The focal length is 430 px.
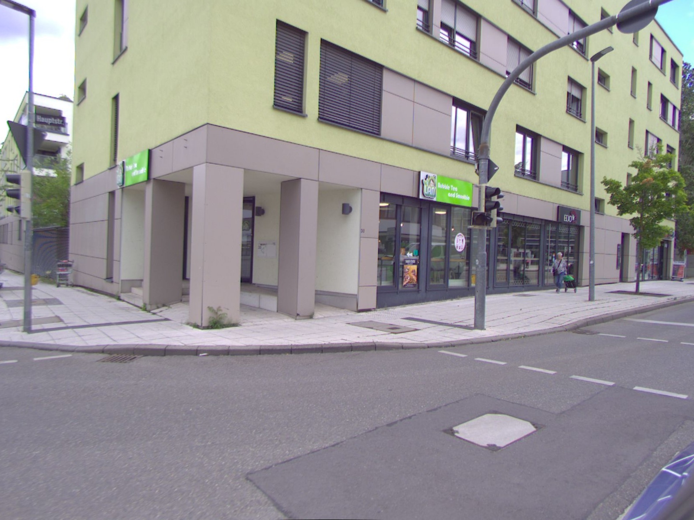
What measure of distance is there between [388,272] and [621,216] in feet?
53.8

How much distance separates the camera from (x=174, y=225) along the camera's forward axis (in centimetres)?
1117

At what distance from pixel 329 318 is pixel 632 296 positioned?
1251cm

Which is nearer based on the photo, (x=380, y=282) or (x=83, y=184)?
(x=380, y=282)

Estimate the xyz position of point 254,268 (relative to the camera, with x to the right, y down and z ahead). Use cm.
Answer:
(-292, 26, 1346)

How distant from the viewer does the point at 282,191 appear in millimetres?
10566

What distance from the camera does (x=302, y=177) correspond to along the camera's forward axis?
393 inches

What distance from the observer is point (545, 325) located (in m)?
9.63

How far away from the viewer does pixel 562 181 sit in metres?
19.3

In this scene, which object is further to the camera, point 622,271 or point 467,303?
point 622,271

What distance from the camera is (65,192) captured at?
68.6ft

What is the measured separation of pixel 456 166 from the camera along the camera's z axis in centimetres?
1394

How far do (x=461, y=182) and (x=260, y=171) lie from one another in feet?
23.4

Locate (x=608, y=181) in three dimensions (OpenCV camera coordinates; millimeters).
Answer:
(11534, -3334, 19444)

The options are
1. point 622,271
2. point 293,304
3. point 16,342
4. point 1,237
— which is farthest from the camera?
point 1,237

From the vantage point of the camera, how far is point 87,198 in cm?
1618

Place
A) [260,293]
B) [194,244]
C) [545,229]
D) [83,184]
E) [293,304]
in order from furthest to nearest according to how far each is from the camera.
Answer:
[545,229], [83,184], [260,293], [293,304], [194,244]

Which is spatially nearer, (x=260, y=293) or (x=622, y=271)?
(x=260, y=293)

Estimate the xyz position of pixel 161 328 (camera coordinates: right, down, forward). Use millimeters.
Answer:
(-3605, 1273, 8230)

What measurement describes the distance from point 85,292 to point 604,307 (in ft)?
52.4

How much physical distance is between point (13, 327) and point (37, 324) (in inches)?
15.4

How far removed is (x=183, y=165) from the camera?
9.30 metres

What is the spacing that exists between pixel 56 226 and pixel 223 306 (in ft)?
63.2
